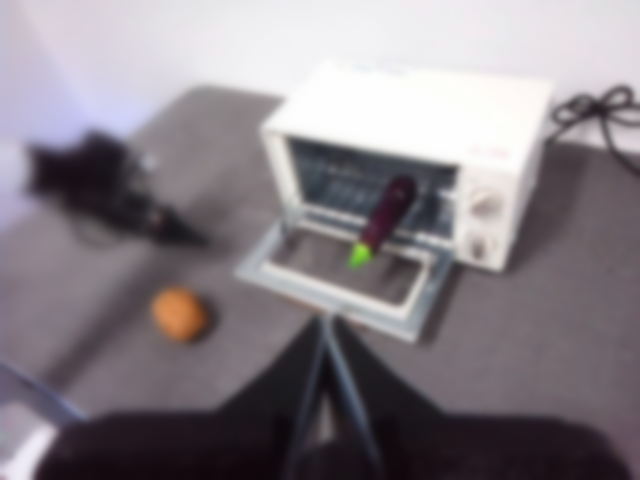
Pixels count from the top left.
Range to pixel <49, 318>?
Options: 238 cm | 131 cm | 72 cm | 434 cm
72 cm
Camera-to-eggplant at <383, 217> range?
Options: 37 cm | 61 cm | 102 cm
61 cm
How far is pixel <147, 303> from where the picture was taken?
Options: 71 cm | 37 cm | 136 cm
71 cm
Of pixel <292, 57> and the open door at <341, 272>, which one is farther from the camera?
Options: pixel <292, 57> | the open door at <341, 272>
pixel <292, 57>
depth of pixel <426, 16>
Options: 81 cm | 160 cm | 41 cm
81 cm
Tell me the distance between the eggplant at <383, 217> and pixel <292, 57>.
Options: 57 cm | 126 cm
57 cm
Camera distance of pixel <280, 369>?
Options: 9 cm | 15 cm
9 cm
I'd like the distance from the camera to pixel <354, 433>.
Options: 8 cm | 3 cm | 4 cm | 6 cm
8 cm
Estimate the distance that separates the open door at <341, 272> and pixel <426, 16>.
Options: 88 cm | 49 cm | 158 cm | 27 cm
49 cm
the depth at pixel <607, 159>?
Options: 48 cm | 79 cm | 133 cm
79 cm
